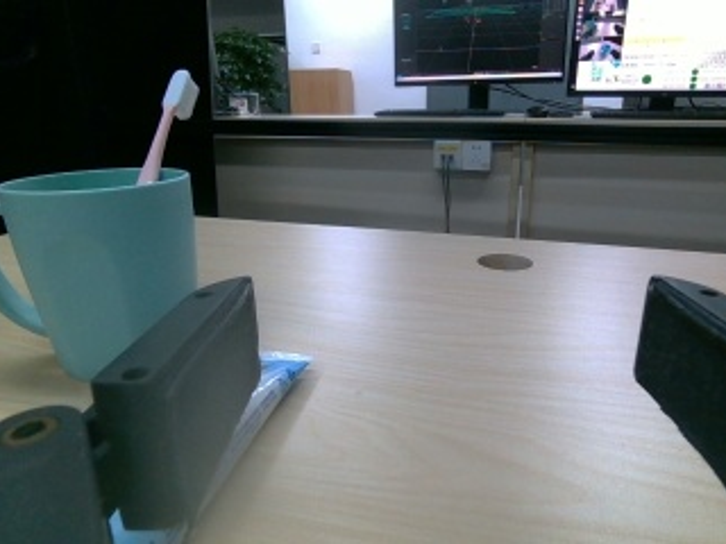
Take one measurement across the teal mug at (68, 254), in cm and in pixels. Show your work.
Physical size ≈ 11.5 cm
Opposite edges: (2, 312), (167, 170)
Size in the image = √((167 − 2)² + (312 − 170)²) = 218 px
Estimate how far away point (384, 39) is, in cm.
257.0
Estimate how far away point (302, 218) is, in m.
1.661
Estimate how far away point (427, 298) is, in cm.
36.4
